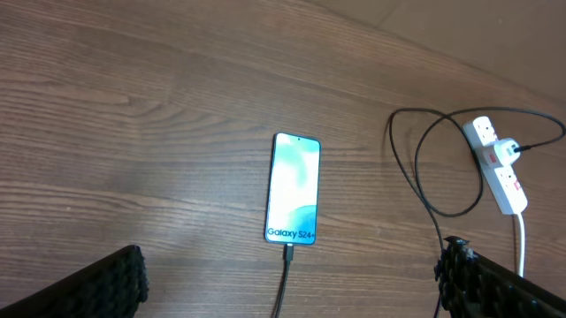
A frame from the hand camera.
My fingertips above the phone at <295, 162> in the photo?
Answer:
no
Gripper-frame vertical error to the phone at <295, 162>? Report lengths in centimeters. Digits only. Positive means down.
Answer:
12.1
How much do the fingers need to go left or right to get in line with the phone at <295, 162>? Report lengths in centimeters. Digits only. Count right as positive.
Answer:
1.8
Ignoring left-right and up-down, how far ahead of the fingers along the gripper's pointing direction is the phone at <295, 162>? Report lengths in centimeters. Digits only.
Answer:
31.2
